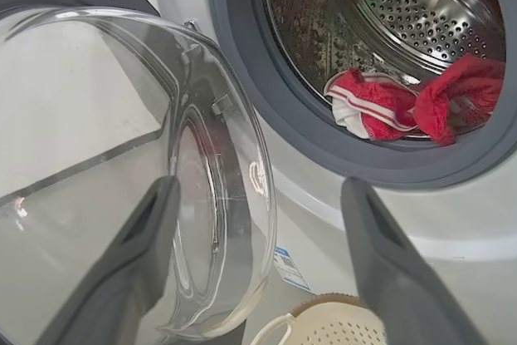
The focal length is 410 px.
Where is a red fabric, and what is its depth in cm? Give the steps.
Position in the image: (377, 96)
Endpoints: (346, 70), (408, 131)
Span in pixels = √((408 - 346)² + (131 - 70)²) = 87 px
True span ≈ 9.5 cm
Depth = focal length · true span / span in pixels = 410 · 9.5 / 87 = 44.8 cm
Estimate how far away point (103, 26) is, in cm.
25.4
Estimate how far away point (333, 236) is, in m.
0.521
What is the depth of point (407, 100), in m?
0.442
